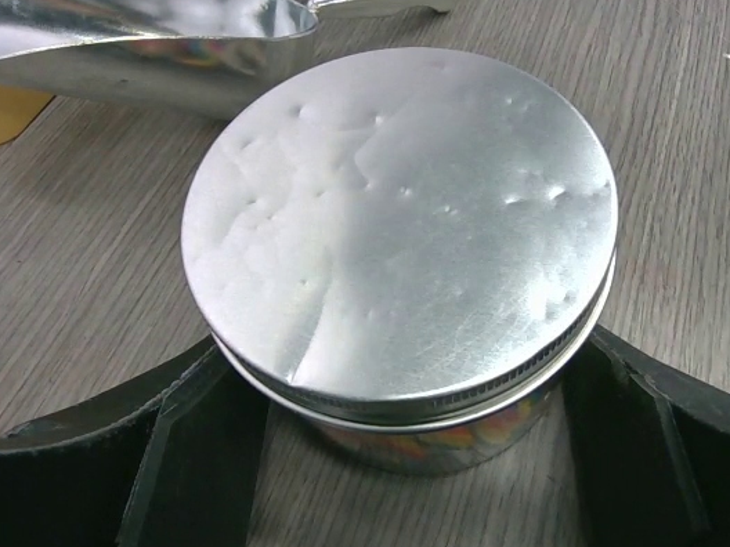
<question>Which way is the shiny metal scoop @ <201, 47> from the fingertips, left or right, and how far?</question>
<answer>0.064 metres left, more or less.</answer>
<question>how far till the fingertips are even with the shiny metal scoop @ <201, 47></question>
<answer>Roughly 0.067 metres ahead of the tips.</answer>
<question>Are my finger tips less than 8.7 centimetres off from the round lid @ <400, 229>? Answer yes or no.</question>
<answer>Yes.</answer>
